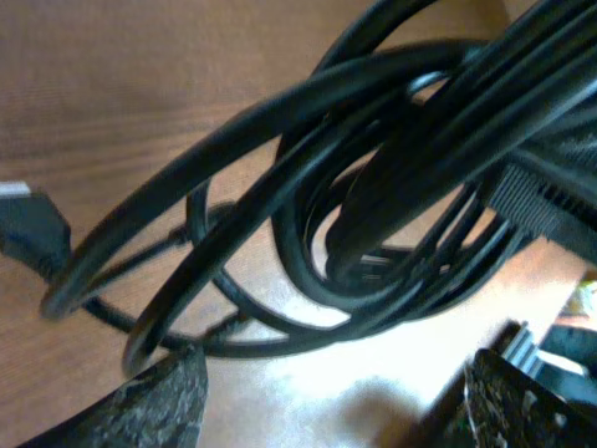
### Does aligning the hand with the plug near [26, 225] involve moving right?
no

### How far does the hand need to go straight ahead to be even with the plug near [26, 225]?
2.0 in

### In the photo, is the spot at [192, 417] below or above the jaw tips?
below

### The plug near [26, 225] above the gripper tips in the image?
yes

